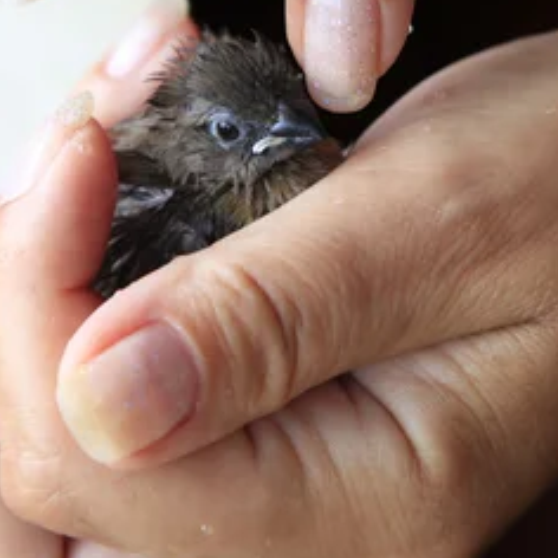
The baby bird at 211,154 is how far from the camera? 0.324 m
